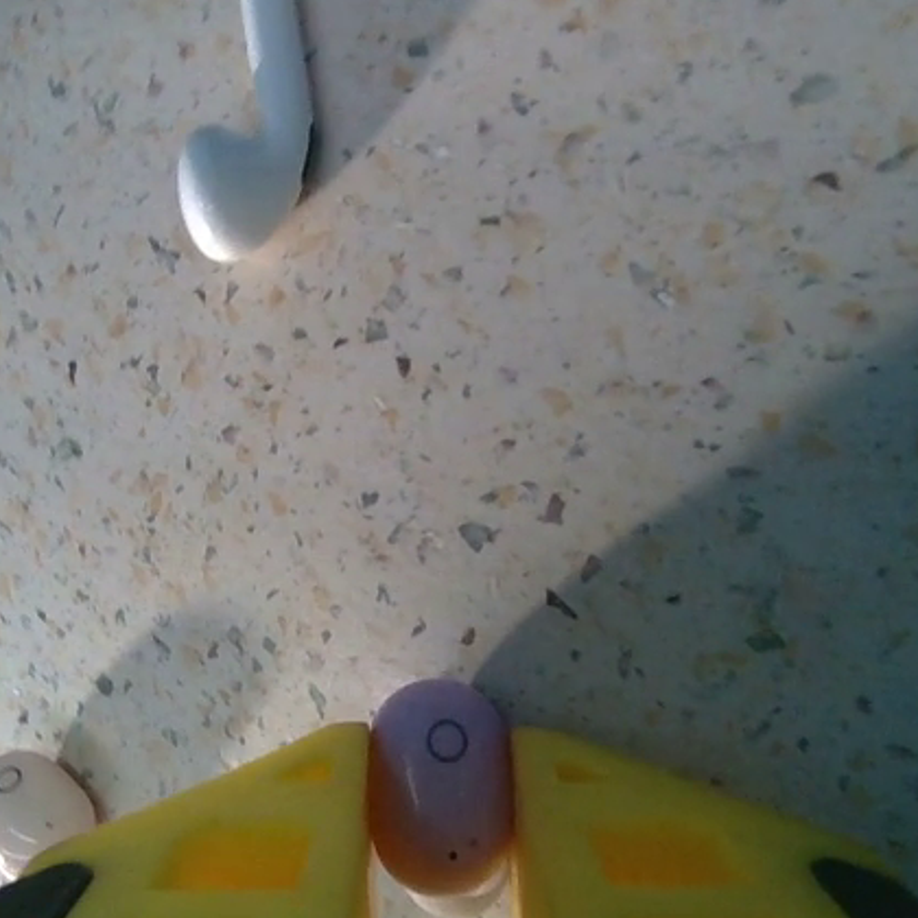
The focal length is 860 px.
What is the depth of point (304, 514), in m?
0.11
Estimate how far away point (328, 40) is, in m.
0.10
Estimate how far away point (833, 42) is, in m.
0.07
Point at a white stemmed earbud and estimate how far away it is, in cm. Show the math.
Position in the image: (239, 180)
Opposite edges: (210, 256), (297, 20)
Span in pixels = sqrt((297 - 210)^2 + (256 - 20)^2) = 252 px
True span: about 3.0 cm
Depth = focal length * true span / span in pixels = 860 * 3.0 / 252 = 10.2 cm
